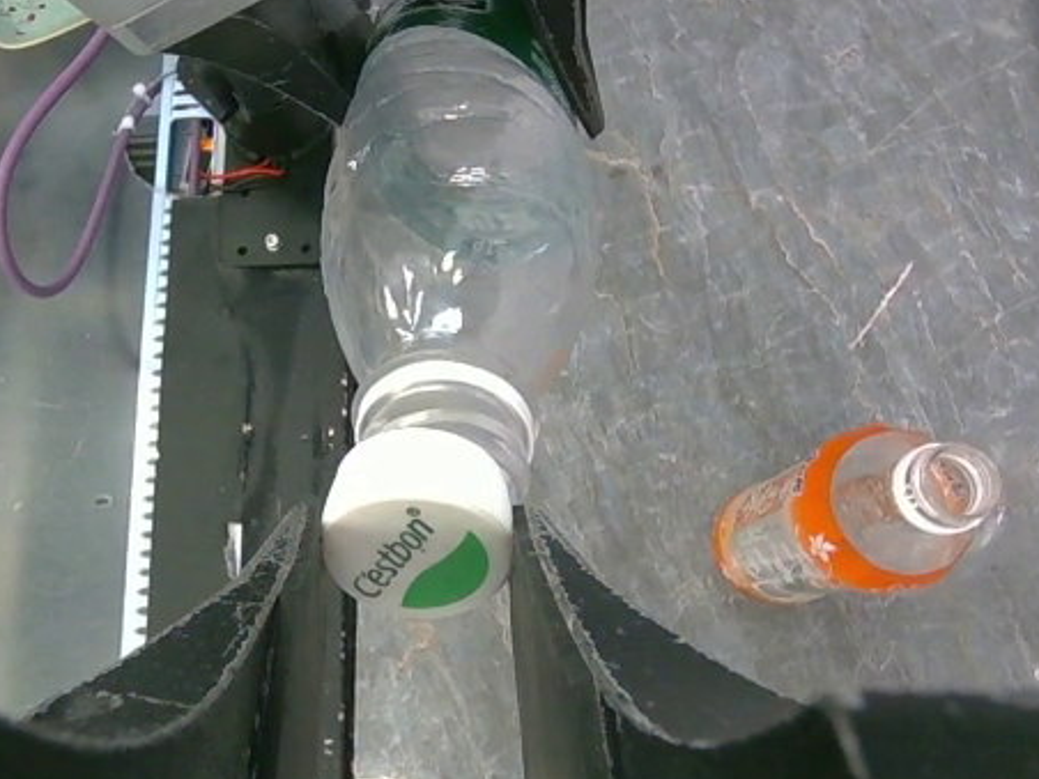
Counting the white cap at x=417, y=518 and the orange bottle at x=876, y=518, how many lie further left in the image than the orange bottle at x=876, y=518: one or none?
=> One.
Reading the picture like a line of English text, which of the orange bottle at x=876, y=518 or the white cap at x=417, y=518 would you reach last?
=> The orange bottle.
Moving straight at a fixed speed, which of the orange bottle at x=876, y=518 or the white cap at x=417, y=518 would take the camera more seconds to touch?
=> The orange bottle.
